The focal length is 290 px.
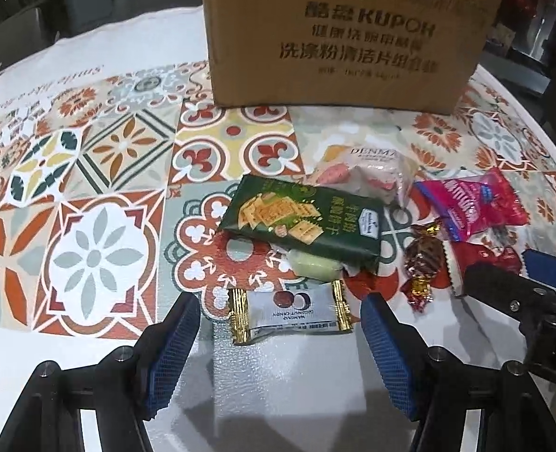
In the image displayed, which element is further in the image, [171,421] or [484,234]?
[484,234]

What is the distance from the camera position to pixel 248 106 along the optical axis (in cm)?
22.7

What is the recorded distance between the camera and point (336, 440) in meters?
0.104

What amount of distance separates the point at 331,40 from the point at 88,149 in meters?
0.211

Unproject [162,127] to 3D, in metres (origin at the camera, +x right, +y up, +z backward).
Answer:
(-0.094, 0.080, -0.213)

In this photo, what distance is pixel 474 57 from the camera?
0.576ft

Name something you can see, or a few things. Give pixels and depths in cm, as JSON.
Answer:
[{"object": "brown foil candy", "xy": [422, 265], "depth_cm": 13.6}, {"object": "cardboard box", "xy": [345, 30], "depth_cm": 16.7}, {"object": "green cracker pack", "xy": [307, 223], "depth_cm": 14.3}, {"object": "pink bag", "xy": [476, 204], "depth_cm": 15.1}, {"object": "tiled cloth", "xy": [96, 185], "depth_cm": 17.8}, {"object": "silver candy packet", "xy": [291, 315], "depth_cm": 12.7}]

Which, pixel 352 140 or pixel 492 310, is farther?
pixel 352 140

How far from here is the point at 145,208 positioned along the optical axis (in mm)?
169

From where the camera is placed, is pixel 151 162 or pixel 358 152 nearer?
pixel 358 152

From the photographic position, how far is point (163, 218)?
0.165 meters

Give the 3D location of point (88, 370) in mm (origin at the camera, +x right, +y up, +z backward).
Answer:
(-60, -46, -69)

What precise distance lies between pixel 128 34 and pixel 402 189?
19.18 inches

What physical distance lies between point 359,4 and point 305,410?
0.789 ft

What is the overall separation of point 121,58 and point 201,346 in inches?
14.69

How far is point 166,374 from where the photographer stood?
79 mm

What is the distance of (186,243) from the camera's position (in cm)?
15.6

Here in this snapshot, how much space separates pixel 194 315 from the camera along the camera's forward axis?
114 millimetres
